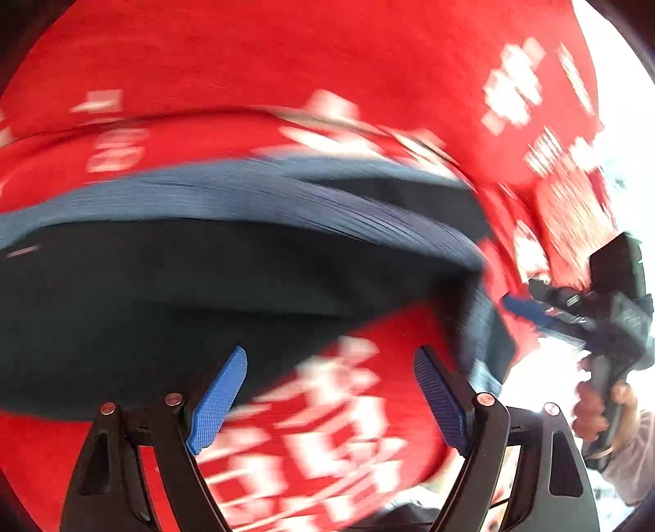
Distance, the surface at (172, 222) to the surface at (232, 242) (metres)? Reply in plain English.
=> Looks like 0.047 meters.
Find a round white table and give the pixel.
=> This photo doesn't show any round white table.
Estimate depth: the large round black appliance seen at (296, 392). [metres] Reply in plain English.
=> I can't answer that: there isn't a large round black appliance in the photo.
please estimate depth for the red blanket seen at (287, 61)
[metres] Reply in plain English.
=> Close to 0.158 meters.
